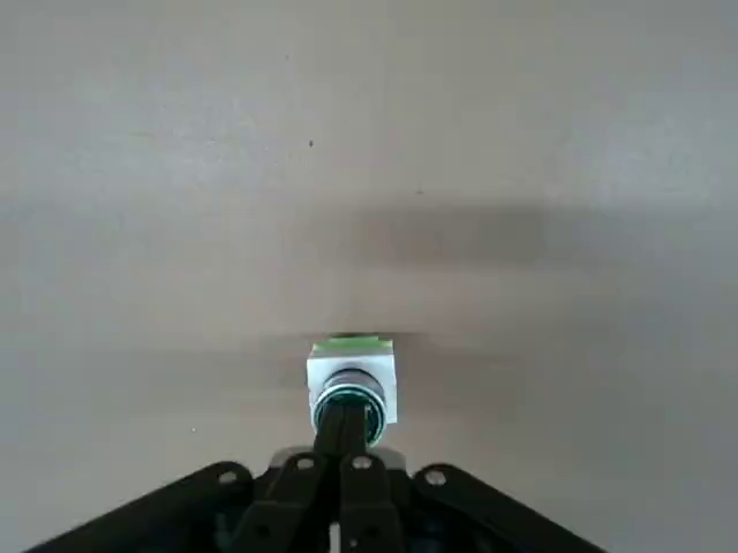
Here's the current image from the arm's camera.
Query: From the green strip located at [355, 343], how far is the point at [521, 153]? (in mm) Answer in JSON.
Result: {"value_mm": 121}
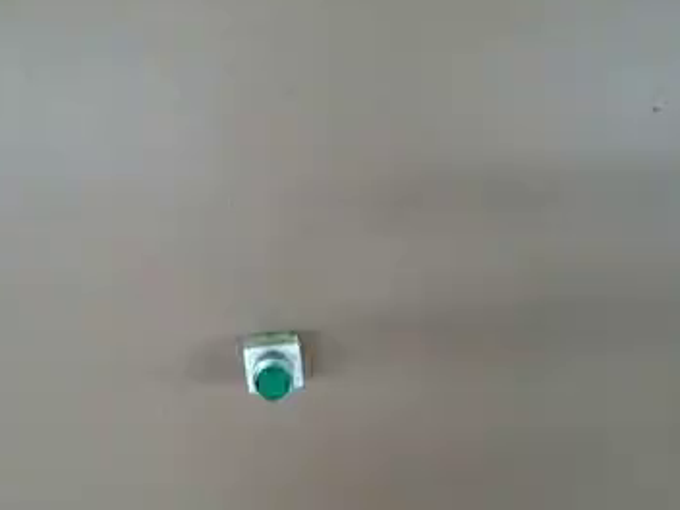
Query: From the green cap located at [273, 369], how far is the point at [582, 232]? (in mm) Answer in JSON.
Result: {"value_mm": 241}
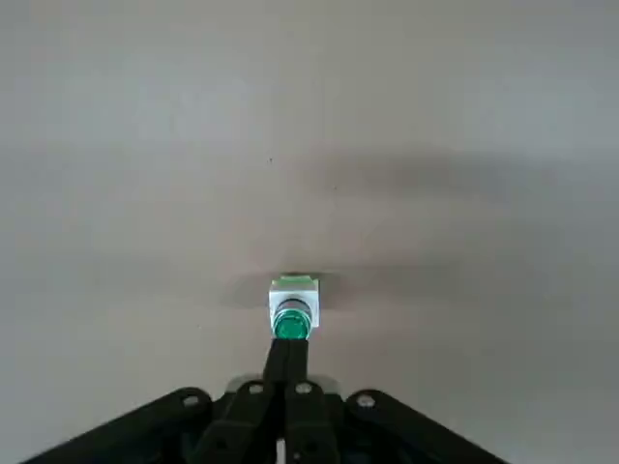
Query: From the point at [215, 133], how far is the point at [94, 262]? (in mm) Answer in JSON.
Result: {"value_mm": 152}
